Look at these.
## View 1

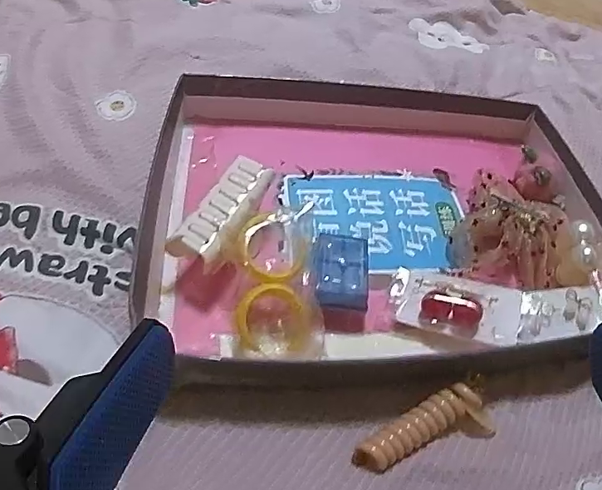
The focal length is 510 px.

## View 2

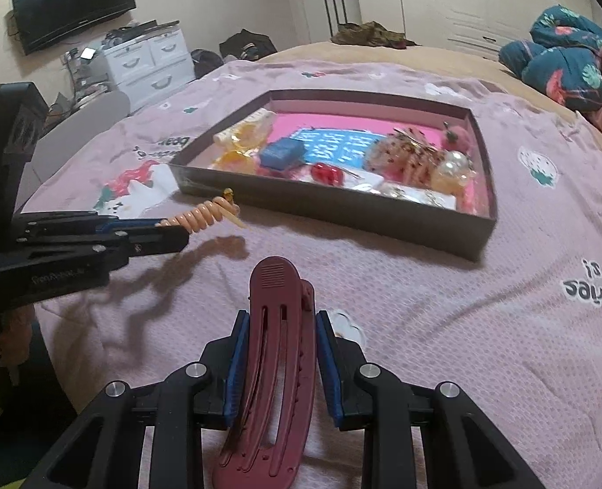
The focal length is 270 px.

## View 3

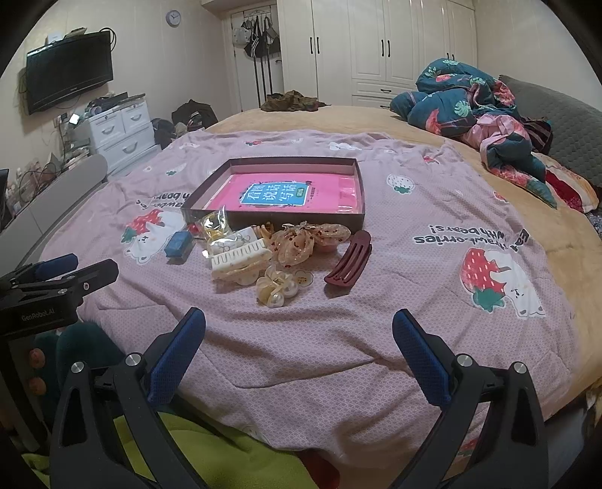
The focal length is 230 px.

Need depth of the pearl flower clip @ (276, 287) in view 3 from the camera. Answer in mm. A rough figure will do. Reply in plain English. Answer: The camera sees the pearl flower clip @ (276, 287) in view 3 at a depth of 243 mm.
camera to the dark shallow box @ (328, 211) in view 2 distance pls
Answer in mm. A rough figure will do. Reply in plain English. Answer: Along the camera's viewing axis, the dark shallow box @ (328, 211) in view 2 is 202 mm out.
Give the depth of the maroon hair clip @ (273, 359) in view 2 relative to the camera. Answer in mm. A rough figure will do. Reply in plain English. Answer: From where the picture was taken, the maroon hair clip @ (273, 359) in view 2 is about 100 mm away.
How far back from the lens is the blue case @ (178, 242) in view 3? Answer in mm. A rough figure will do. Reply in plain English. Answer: The distance between the lens and the blue case @ (178, 242) in view 3 is 302 mm.
